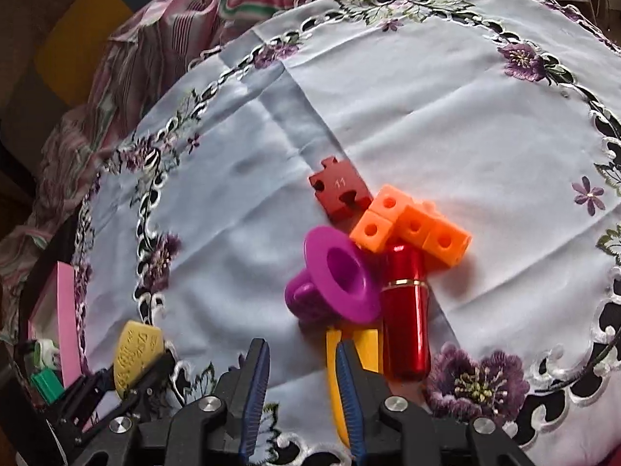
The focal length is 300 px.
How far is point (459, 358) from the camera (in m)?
0.137
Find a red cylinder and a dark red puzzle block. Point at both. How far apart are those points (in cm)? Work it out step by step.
Red cylinder: pixel (403, 295), depth ≈ 14.2 cm
Dark red puzzle block: pixel (341, 191), depth ≈ 18.8 cm
Difference across the image ≈ 6.8 cm
Depth difference = 18.8 - 14.2 = 4.6 cm
Distance = √(difference across the image² + depth difference²) = √(6.8² + 4.6²) = 8.2 cm
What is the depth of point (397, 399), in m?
0.079
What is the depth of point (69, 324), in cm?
30.2
